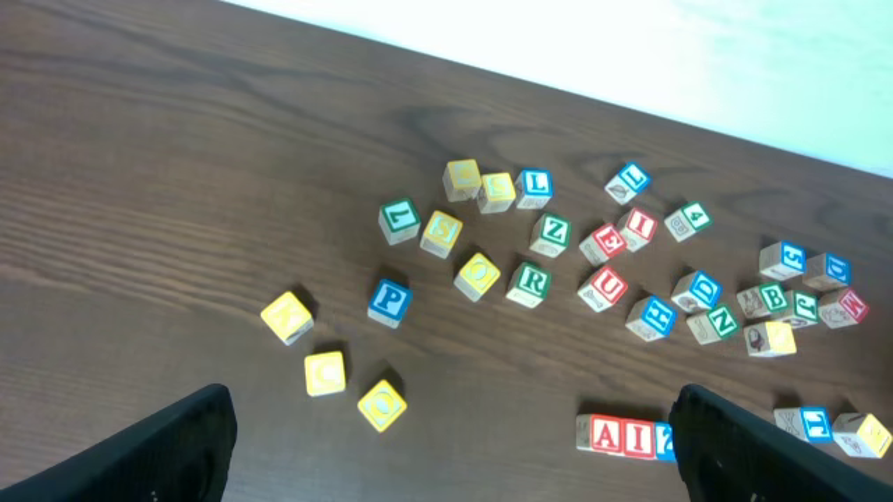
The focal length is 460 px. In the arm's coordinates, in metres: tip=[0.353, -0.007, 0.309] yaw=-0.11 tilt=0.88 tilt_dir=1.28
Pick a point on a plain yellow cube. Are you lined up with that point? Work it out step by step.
Plain yellow cube: at (383, 405)
Where the gripper would land if lowered straight down: (370, 435)
Offset right in the image: about 0.008 m
Offset up in the image: about 0.023 m
Image right, in the arm's axes = (cos(yaw), sin(yaw)) = (cos(-0.11), sin(-0.11)) = (0.994, -0.110)
Image up, in the arm's axes = (-sin(yaw), cos(yaw)) = (0.110, 0.994)
Move = offset right * image right + offset up * image up = 0.008 * (0.994, -0.110) + 0.023 * (0.110, 0.994) = (0.010, 0.022) m
Target = tip + move = (0.353, -0.007) + (0.010, 0.022) = (0.363, 0.015) m
Length of the move = sqrt(0.010^2 + 0.022^2) = 0.024 m
Lined up (within 0.02 m)? 0.024 >= 0.02, so no
